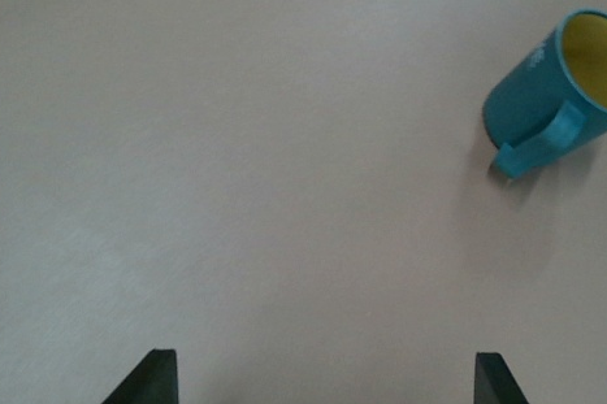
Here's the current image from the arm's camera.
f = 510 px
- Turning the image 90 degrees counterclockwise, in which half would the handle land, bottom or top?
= top
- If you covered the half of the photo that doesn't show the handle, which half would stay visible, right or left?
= right
